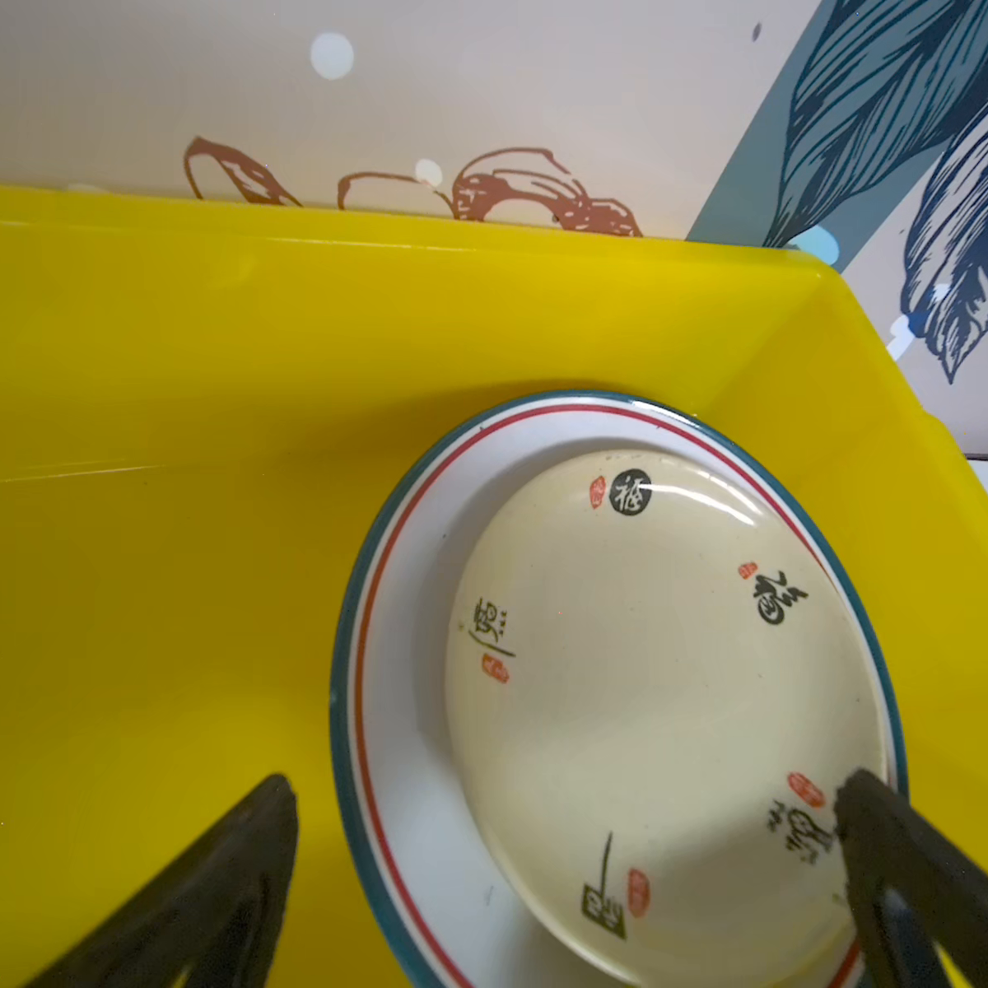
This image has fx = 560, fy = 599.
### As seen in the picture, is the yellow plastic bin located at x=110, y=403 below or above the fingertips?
above

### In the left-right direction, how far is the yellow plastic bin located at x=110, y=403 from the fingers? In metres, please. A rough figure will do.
0.13 metres left

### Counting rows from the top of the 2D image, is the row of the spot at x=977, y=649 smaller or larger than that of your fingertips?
smaller

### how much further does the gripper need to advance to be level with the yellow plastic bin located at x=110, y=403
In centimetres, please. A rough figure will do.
approximately 9 centimetres

